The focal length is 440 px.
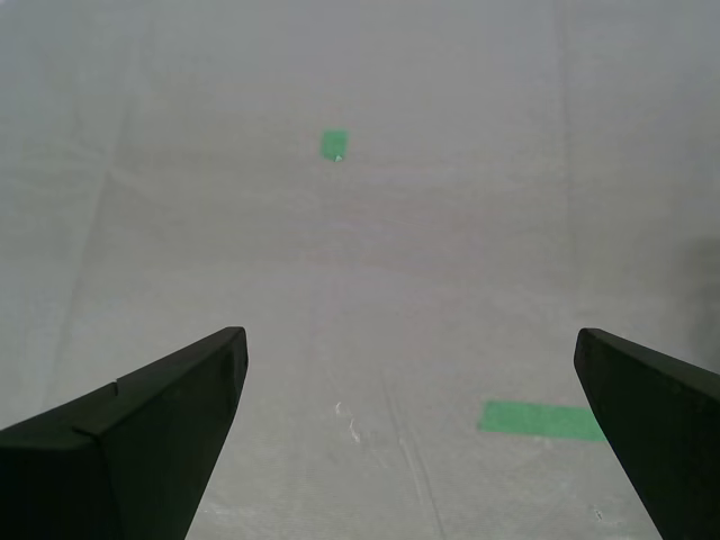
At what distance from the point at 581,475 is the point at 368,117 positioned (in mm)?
282

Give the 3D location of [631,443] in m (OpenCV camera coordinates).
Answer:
(0.052, 0.033, 0.086)

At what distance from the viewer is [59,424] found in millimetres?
60

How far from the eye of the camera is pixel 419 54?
0.354 m

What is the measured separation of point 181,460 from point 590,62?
1.294 feet

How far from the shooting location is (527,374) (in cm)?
27.7

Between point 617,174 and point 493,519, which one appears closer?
point 493,519

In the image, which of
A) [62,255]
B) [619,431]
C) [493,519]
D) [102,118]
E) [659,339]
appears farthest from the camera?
[102,118]

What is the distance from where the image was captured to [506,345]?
0.283 meters

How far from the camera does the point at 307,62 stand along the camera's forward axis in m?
0.356

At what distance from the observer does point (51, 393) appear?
28.4 cm

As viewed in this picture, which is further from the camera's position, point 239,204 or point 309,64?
point 309,64

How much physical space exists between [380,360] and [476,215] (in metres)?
0.121

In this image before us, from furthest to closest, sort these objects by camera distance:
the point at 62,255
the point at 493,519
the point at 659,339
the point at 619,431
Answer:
the point at 62,255, the point at 659,339, the point at 493,519, the point at 619,431

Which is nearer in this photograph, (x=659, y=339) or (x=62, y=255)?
(x=659, y=339)

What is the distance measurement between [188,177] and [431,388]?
23.2cm

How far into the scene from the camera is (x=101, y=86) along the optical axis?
35.7 centimetres

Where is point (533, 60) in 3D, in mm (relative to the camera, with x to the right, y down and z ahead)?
(131, -171, 348)

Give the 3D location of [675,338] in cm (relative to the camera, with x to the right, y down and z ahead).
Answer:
(19.7, 4.1, 28.1)

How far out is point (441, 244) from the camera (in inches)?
11.98

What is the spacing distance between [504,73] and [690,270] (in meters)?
0.197

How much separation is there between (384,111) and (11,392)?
1.057ft

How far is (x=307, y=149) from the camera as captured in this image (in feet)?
1.086
